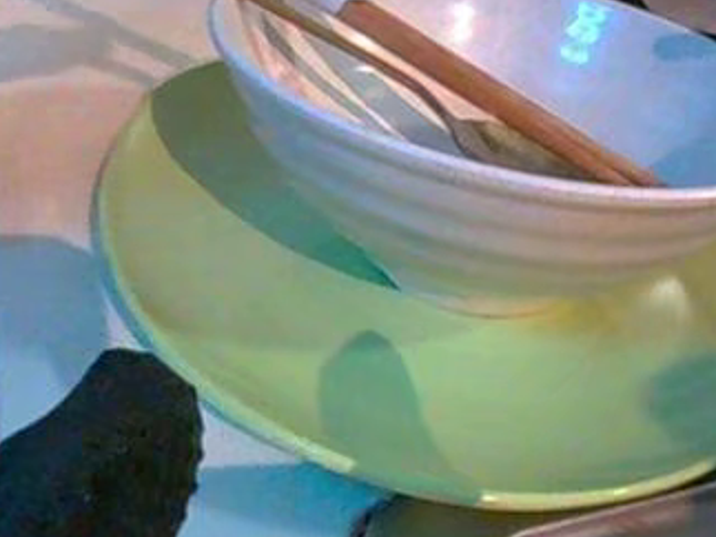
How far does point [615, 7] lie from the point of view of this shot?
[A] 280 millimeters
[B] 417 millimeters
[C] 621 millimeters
A
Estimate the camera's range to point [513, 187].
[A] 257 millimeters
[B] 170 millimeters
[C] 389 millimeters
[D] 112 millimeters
B
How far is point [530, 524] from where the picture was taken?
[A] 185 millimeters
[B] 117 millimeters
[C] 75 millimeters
A
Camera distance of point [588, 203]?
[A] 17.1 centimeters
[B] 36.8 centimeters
A
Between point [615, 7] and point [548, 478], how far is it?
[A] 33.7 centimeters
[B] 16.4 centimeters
B
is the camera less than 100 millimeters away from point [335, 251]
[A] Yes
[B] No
B
